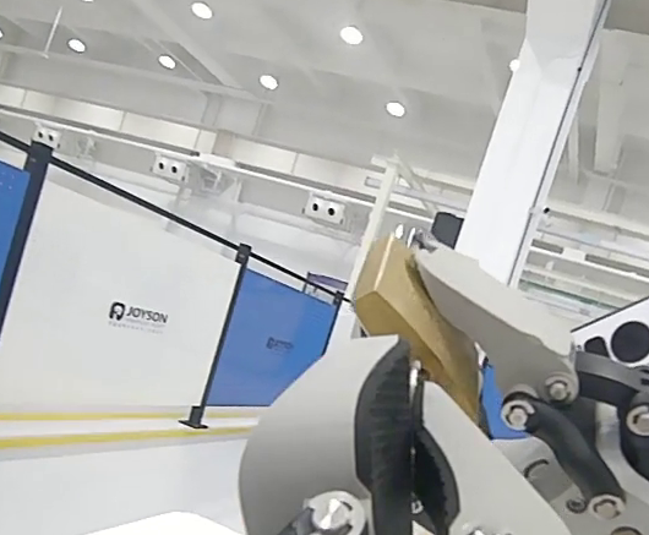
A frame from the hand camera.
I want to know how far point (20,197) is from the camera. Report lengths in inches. 101.5 in.
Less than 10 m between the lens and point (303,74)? Yes.
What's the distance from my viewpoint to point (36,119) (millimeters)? 8064 mm.
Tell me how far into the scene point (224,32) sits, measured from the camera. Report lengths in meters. 7.169 m.
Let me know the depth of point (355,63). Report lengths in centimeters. 687.9 cm.
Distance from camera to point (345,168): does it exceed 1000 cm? No.
